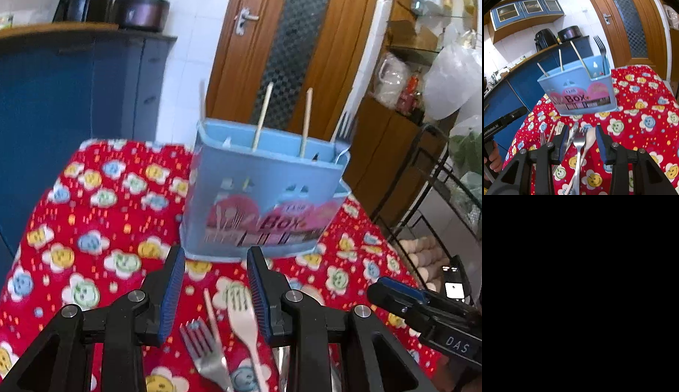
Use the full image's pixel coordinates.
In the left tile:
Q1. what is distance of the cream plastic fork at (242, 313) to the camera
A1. 200 mm

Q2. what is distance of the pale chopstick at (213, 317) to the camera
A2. 188 mm

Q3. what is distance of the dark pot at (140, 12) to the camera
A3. 764 mm

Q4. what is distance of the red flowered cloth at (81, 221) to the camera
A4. 231 mm

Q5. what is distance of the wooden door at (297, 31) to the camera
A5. 1065 mm

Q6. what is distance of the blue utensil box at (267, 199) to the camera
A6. 215 mm

